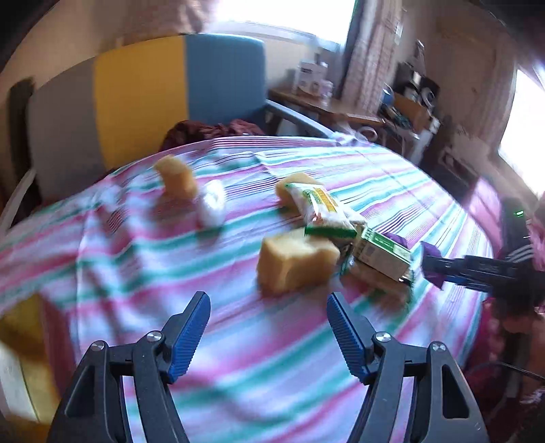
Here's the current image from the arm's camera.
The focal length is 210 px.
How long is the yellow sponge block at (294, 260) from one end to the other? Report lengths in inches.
Approximately 3.3 in.

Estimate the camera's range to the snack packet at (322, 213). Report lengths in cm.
That's 21.7 cm.

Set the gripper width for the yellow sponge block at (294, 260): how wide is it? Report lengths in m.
I'd put it at 0.058 m.

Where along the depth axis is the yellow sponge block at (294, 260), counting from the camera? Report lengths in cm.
That's 18.9 cm.

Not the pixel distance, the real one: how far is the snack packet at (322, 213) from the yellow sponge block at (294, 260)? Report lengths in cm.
I get 6.5 cm.

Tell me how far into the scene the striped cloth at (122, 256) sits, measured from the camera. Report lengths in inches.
Estimated at 8.2 in.

